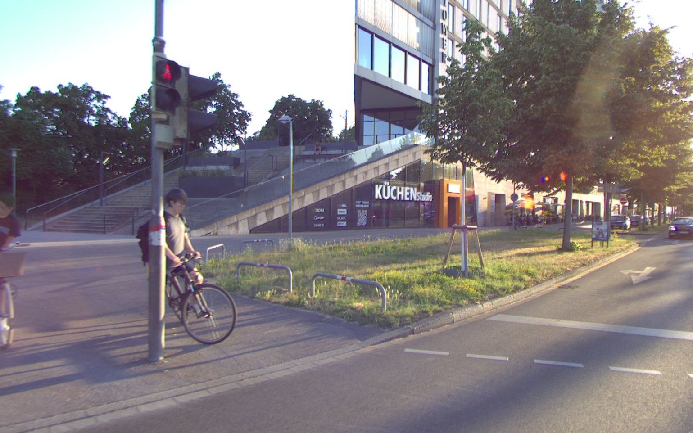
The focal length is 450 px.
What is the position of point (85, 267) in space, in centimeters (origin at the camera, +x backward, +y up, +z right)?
(-1050, -118, -622)

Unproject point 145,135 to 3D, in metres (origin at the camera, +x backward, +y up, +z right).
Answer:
(-48.66, 8.55, -22.12)

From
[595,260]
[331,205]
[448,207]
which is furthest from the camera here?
[448,207]

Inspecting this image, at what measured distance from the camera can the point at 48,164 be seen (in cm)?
3663

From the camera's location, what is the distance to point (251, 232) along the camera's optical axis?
23352mm

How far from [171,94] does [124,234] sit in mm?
19270

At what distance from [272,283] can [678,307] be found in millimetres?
7251

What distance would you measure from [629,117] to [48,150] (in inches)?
1610

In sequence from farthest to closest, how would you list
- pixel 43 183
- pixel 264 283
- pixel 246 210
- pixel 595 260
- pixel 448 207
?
1. pixel 43 183
2. pixel 448 207
3. pixel 246 210
4. pixel 595 260
5. pixel 264 283

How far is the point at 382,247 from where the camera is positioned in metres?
15.1

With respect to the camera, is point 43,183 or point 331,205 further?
point 43,183

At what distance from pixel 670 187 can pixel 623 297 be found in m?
47.3

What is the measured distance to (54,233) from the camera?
70.6ft

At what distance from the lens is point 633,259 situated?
16746 mm

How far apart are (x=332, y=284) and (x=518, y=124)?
38.4ft

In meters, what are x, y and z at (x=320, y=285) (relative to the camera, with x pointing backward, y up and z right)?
(-8.51, -1.27, -0.50)

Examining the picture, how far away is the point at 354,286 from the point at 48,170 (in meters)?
38.5

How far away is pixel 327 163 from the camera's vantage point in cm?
3138

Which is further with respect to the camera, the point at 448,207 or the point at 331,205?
the point at 448,207

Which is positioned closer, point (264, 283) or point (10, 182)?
point (264, 283)

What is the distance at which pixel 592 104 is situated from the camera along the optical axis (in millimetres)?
15176

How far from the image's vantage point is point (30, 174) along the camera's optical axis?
40219mm

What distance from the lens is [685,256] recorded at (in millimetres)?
17721
